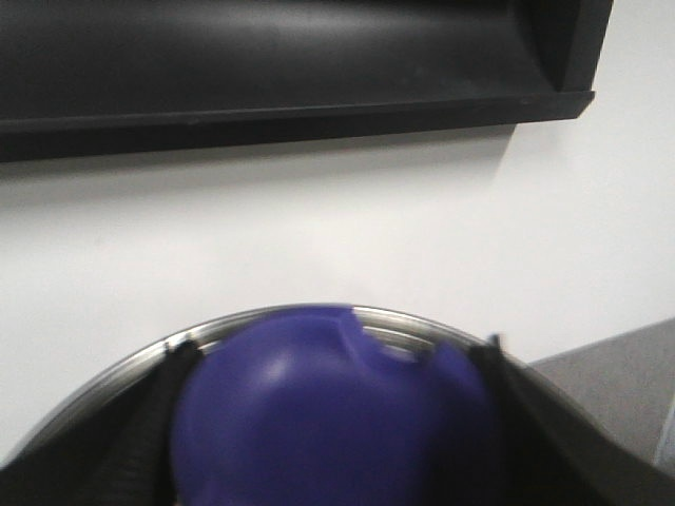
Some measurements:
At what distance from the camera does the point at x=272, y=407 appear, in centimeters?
That's 9.0 cm.
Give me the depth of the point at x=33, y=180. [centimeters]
Looks like 33.7 cm.
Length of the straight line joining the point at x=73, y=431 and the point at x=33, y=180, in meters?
About 0.317 m, straight-line.
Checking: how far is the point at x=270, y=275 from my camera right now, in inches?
About 17.1 in from the camera.
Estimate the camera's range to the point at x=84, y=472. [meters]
Approximately 0.063 m.
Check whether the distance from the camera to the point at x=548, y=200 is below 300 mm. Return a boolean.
False
